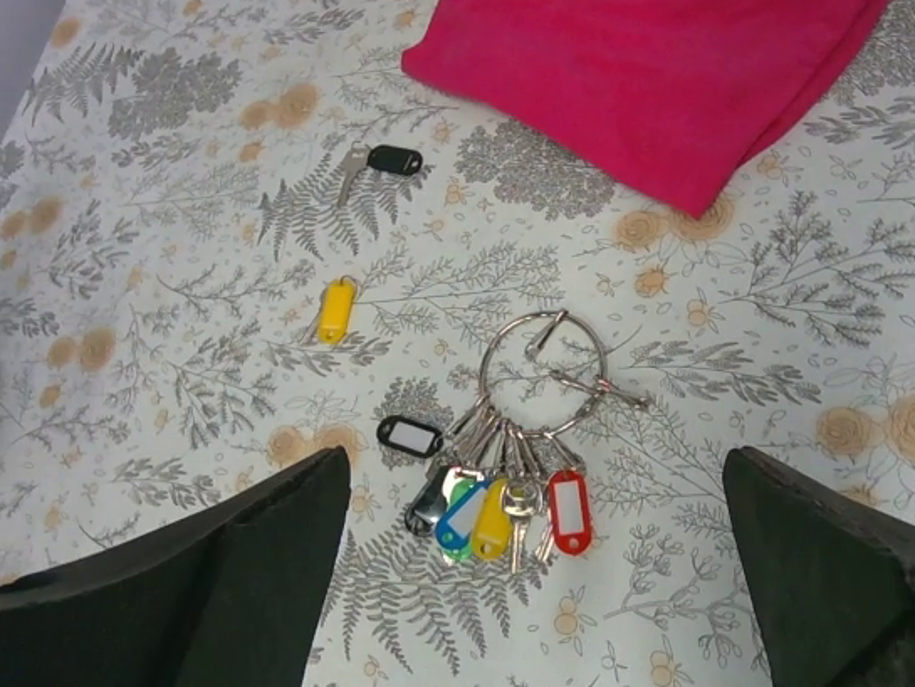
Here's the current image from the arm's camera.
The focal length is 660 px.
Q: Sweeping sideways from the photo's centre, which direction gets you to the edge without ever passing the magenta cloth at (664, 73), right or left?
A: Left
Q: If the magenta cloth at (664, 73) were shoved to the left across the picture, would it head toward the edge or the middle?
A: The middle
